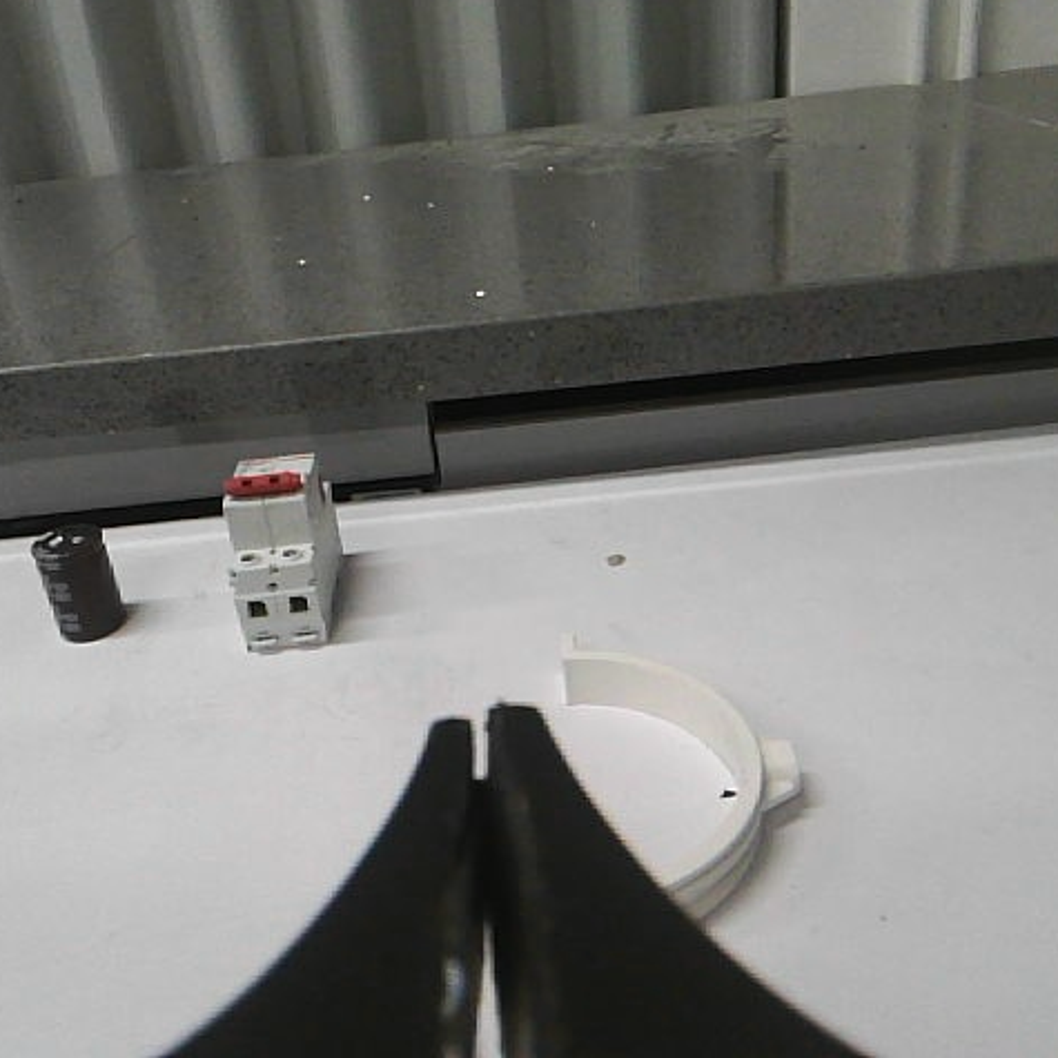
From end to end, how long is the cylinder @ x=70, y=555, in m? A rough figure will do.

~0.05 meters.

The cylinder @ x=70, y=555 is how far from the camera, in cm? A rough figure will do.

~48 centimeters.

